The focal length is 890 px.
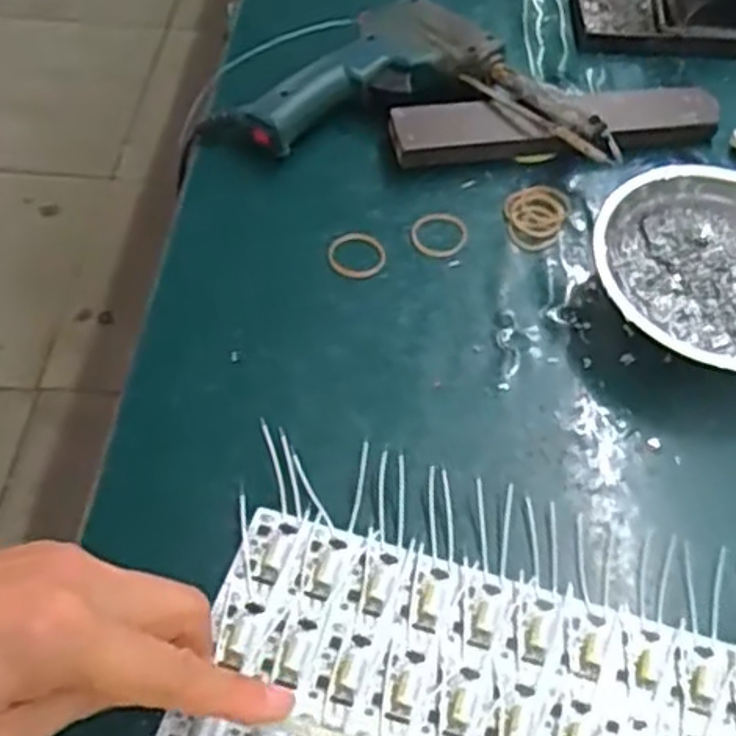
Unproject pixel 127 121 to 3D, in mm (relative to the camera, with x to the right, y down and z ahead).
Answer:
(-418, -437, 1606)

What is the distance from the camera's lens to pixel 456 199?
0.501 metres

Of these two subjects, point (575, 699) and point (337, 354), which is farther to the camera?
point (337, 354)

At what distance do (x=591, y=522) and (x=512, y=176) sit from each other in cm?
21.7

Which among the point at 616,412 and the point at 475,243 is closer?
the point at 616,412

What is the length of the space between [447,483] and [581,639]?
8.8 centimetres

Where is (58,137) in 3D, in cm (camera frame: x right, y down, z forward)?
(-53.0, -40.4, 159.8)

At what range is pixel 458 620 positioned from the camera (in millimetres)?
370

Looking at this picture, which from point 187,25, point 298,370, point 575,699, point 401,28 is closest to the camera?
point 575,699

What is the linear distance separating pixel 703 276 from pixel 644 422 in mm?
97

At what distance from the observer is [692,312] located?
0.448 m

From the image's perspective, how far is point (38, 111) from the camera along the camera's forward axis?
5.252 ft

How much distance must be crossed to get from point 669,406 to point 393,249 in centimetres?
16.7

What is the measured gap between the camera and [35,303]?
1.397 metres

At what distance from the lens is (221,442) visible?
423 millimetres

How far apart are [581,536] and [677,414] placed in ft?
0.276

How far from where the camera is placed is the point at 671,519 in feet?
1.283

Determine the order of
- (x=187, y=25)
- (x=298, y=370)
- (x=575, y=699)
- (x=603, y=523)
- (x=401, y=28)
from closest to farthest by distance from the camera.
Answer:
(x=575, y=699) → (x=603, y=523) → (x=298, y=370) → (x=401, y=28) → (x=187, y=25)

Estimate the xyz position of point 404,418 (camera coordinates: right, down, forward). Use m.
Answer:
(0.018, 0.024, 0.424)

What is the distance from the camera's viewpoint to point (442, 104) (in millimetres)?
515

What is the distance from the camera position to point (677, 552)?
0.382 meters

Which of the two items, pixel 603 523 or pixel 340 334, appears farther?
pixel 340 334

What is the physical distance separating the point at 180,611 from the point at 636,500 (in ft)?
0.655
